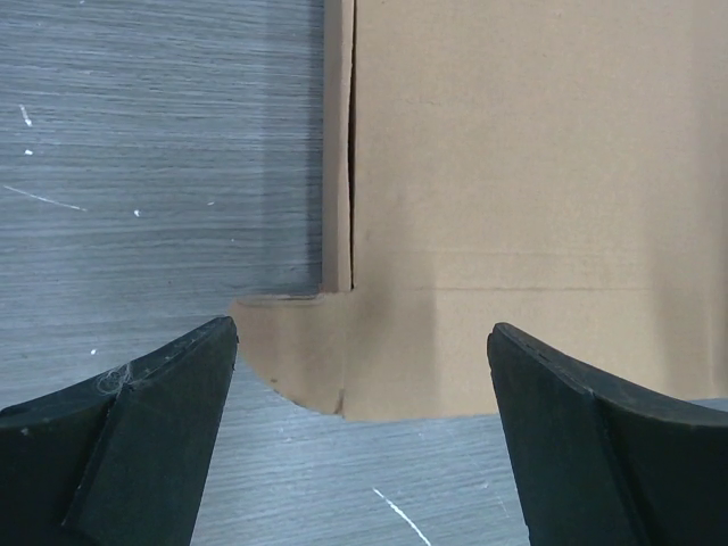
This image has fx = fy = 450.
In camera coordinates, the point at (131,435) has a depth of 85 millimeters.
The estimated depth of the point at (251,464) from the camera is 240 millimeters.
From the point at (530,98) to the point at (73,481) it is 221 millimeters.
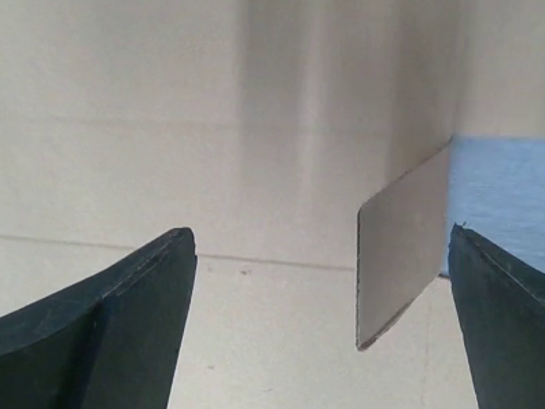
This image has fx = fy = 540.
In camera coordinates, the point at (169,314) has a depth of 133 millimeters.
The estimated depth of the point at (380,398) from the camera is 259 millimeters.
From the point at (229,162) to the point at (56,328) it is 142 millimeters.
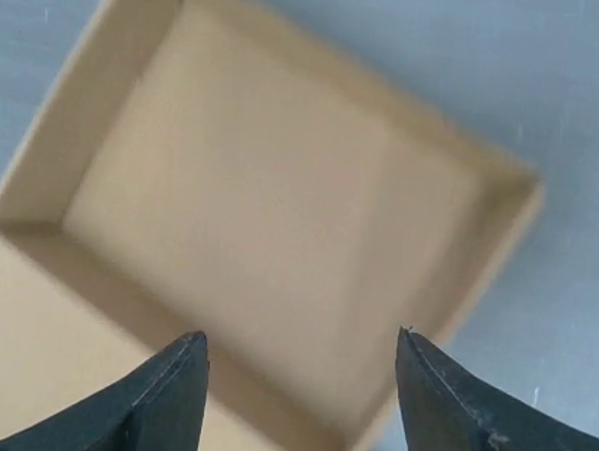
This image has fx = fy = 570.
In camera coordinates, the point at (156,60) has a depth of 391 millimeters.
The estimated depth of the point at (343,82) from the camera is 359 millimeters.
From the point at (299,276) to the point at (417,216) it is 81 millimeters.
